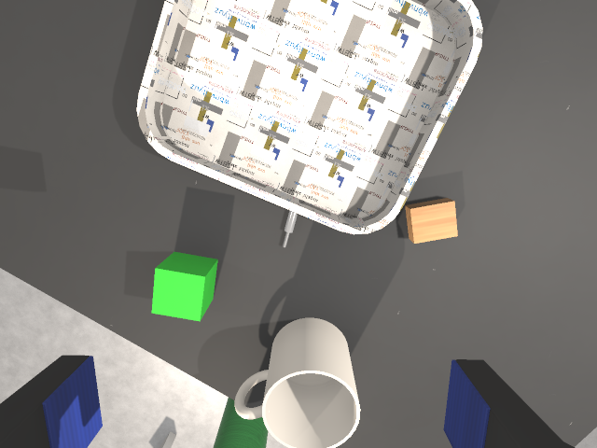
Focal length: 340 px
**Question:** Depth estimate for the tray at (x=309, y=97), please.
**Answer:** 32.6 cm

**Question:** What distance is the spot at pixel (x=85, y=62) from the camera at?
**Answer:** 32.6 cm

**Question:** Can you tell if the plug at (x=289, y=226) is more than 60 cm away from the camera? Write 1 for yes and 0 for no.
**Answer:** 0

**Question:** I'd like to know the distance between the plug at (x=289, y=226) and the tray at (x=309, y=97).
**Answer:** 12.7 cm

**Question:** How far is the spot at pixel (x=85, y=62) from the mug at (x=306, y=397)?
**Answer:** 41.3 cm

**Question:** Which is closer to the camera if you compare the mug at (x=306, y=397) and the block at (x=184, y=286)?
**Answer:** the block

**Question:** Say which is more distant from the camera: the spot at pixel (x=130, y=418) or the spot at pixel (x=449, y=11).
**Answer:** the spot at pixel (x=130, y=418)

